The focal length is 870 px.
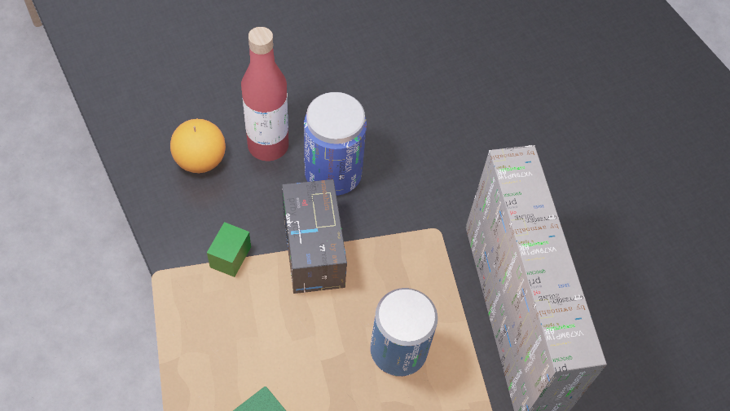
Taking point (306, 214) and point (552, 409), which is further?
point (306, 214)

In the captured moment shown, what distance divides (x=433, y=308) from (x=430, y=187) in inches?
10.50

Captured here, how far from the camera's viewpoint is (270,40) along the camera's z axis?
107.1 cm

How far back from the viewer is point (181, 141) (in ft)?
3.896

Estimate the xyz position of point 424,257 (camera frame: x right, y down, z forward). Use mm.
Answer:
(82, 71, 1186)

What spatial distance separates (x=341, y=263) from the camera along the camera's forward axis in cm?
109.4

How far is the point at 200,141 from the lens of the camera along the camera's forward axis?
1.186 meters

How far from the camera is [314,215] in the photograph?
44.36 inches

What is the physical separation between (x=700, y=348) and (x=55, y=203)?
1.680 m

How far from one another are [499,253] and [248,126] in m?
0.390

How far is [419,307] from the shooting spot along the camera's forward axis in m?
1.026

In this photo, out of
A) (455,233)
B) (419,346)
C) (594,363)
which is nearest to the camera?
(594,363)

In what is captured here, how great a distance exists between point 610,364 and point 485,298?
0.589 ft

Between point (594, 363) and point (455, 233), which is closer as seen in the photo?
point (594, 363)

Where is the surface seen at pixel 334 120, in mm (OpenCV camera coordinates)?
(-40, -110, 1126)

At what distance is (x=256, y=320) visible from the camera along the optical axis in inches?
44.30

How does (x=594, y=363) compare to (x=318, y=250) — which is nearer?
(x=594, y=363)

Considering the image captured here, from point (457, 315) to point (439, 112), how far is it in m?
0.335

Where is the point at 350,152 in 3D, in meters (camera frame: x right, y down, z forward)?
(-0.019, -0.069, 1.144)

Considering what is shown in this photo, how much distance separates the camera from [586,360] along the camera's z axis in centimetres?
91.9

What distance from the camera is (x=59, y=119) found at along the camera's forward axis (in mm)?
2393

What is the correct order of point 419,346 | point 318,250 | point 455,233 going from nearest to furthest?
point 419,346, point 318,250, point 455,233

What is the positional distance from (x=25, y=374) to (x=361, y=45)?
1197 millimetres
